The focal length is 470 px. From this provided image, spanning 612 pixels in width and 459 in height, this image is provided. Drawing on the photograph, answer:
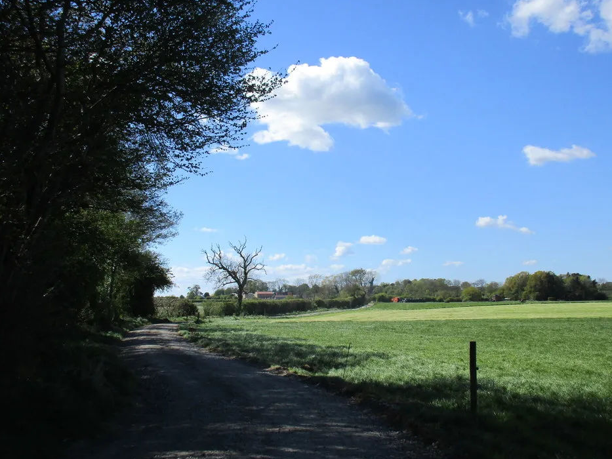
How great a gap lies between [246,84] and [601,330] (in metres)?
31.8

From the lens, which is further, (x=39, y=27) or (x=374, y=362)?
(x=374, y=362)

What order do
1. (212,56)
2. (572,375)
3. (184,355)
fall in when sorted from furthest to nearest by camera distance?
1. (184,355)
2. (572,375)
3. (212,56)

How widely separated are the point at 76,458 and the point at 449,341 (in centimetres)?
2298

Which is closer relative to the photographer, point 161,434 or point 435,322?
point 161,434

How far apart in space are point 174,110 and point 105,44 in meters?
2.20

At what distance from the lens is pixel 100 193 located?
42.5 feet

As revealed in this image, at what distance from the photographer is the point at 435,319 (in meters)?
56.4

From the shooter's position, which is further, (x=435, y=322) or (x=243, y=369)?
(x=435, y=322)

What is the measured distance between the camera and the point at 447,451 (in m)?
6.29

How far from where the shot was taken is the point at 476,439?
661 centimetres

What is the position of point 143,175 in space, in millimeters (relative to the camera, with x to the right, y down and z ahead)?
(-4862, -1617, 14148)

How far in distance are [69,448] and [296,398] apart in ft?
15.3

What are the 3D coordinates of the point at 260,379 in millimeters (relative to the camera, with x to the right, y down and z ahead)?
(-1189, 3880, 12234)

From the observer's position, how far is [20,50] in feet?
28.8

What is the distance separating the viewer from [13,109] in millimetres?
7098

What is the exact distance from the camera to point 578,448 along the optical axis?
6.37 metres

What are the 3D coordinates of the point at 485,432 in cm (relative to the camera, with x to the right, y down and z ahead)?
(261, 296, 688)

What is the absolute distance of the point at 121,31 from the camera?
401 inches

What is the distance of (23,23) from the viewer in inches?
339

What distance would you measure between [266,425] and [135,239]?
2555cm

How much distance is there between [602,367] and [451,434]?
39.1ft

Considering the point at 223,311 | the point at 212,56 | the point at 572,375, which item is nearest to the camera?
the point at 212,56
